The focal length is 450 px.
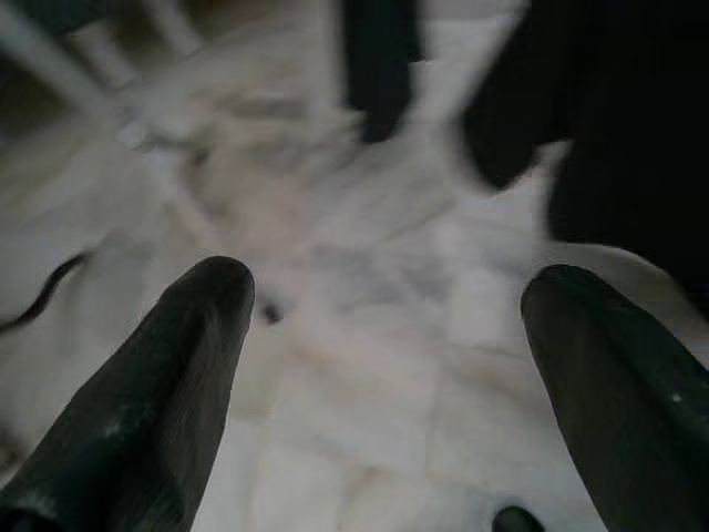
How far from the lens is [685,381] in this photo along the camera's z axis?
0.06m

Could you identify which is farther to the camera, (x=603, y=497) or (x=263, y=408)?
(x=263, y=408)

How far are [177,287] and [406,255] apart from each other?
76.3cm

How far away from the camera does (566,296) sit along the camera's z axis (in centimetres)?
8.3

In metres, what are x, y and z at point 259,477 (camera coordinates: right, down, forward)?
(-0.151, 0.340, 0.720)

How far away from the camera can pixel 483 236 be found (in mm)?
817

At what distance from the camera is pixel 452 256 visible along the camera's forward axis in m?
0.81

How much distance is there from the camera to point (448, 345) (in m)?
0.75

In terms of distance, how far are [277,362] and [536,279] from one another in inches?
29.51

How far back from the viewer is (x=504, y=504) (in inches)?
24.66

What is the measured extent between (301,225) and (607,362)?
2.822ft

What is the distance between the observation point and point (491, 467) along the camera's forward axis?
0.66m

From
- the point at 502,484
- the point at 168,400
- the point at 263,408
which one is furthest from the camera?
the point at 263,408

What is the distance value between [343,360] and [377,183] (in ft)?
1.19

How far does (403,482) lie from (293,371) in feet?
0.85

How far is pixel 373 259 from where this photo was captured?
84.7 cm

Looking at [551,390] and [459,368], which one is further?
[459,368]

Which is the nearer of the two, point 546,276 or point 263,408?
point 546,276

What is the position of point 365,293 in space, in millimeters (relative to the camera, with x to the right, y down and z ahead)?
(21, 48, 826)

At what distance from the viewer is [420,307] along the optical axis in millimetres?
792

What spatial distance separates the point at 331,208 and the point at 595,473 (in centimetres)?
85.8

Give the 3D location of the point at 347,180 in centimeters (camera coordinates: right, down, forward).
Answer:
(-1.3, -18.0, 93.3)

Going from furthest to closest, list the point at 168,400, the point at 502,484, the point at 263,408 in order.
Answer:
the point at 263,408
the point at 502,484
the point at 168,400
